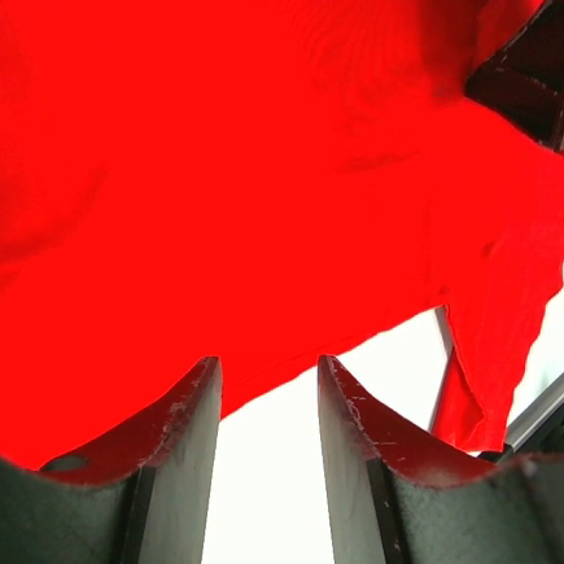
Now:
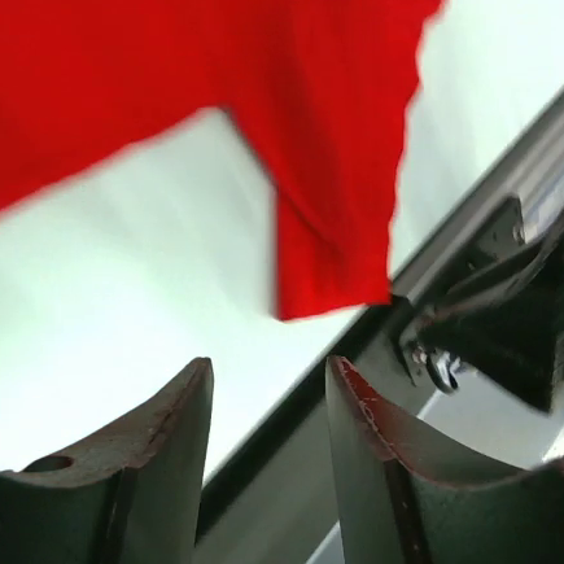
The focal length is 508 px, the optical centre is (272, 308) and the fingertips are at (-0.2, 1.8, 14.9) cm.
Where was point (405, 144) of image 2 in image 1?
[541, 327]
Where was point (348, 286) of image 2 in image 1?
[479, 435]
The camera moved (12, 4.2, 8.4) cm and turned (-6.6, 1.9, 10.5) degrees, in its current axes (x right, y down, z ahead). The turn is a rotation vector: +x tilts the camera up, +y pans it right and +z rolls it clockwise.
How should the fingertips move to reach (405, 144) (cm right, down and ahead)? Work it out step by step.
Match in image 1: (541, 327)
Lens distortion: small
Corrected for the turn = (541, 327) rotated by (6.6, -1.9, -10.5) degrees = (516, 221)
Disparity in x = 516 - 405 = 111 px
Pixels from centre = 516 - 272 = 244 px
Depth = (focal length × move right - pixels from centre × move ahead) / disparity = (508 × 12 - 244 × 8.4) / 111 = (6096 - 2049.6) / 111 = 4046.4 / 111 = 36.5 cm
Right of the camera = (x - centre x) × depth / focal length = (405 - 272) × 36.5 / 508 = 9.6 cm
Down from the camera = (y - centre y) × depth / focal length = (144 - 308) × 36.5 / 508 = -11.8 cm
From the fingertips = (right, down, depth) - fingertips = (9.6, -11.8, 36.5) - (-0.2, 1.8, 14.9) = (9.8, -13.6, 21.6) cm
If I closed now, would that point be between the fingertips? no
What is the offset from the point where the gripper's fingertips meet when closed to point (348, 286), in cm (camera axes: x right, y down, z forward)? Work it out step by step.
Match in image 1: (479, 435)
Lens distortion: small
Corrected for the turn = (479, 435) rotated by (6.6, -1.9, -10.5) degrees = (470, 337)
Disparity in x = 470 - 348 = 122 px
Pixels from centre = 470 - 272 = 198 px
Depth = (focal length × move right - pixels from centre × move ahead) / disparity = (508 × 12 - 198 × 8.4) / 122 = (6096 - 1663.2) / 122 = 4432.8 / 122 = 36.3 cm
Right of the camera = (x - centre x) × depth / focal length = (348 - 272) × 36.3 / 508 = 5.4 cm
Down from the camera = (y - centre y) × depth / focal length = (286 - 308) × 36.3 / 508 = -1.6 cm
From the fingertips = (right, down, depth) - fingertips = (5.4, -1.6, 36.3) - (-0.2, 1.8, 14.9) = (5.6, -3.4, 21.4) cm
If I closed now, would that point be between the fingertips? no
